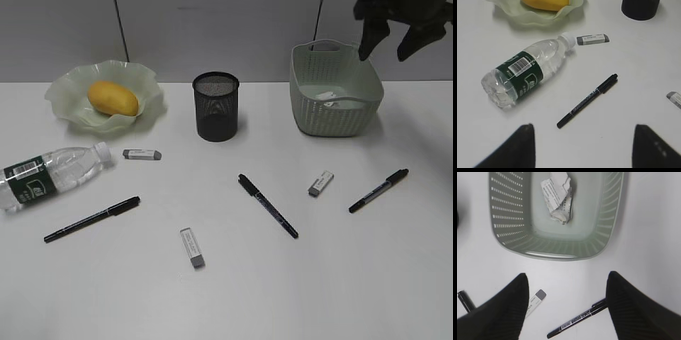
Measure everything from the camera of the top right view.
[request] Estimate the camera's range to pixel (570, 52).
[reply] Depth: 502 mm.
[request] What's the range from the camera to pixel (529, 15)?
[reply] Depth: 500 mm.
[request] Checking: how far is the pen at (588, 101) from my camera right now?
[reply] 424 mm, roughly.
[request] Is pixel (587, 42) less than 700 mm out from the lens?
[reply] Yep
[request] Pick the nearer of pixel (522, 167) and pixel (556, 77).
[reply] pixel (522, 167)
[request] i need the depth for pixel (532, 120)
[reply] The camera is 411 mm from pixel (532, 120).
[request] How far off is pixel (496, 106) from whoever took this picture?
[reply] About 428 mm from the camera.
